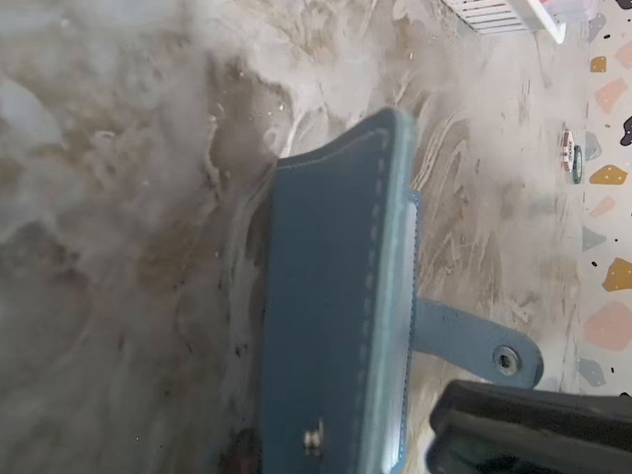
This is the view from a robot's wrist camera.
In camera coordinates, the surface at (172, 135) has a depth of 0.106 m.
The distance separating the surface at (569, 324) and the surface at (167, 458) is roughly 0.518 m.
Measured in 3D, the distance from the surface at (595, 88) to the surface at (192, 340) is 0.705 m.
